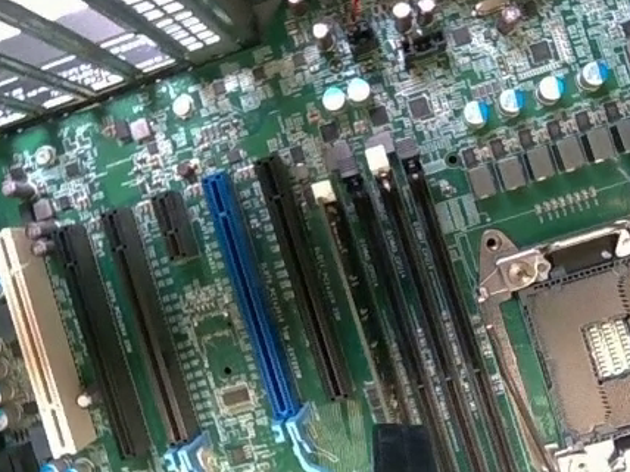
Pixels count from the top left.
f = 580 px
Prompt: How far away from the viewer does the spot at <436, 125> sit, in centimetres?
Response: 20.4

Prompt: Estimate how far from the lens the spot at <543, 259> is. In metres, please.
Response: 0.197

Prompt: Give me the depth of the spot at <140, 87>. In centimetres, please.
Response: 22.4

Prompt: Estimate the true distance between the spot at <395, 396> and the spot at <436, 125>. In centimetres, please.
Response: 9.8

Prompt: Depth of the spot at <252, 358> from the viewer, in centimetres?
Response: 21.9

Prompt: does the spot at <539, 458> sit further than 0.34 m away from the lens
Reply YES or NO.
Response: NO

